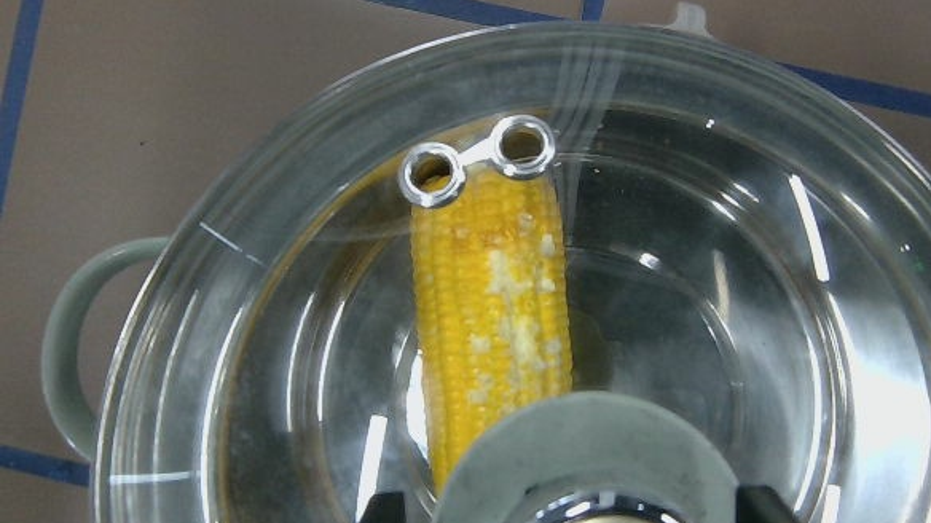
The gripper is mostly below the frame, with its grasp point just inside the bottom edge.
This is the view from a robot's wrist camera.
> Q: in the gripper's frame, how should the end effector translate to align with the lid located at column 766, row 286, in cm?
The gripper is lined up with the lid located at column 766, row 286 once it moves 7.7 centimetres to the right and 3.5 centimetres up.
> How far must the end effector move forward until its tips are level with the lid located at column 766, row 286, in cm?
Along the gripper's pointing direction, the lid located at column 766, row 286 lies ahead of the fingertips by 10.6 centimetres.
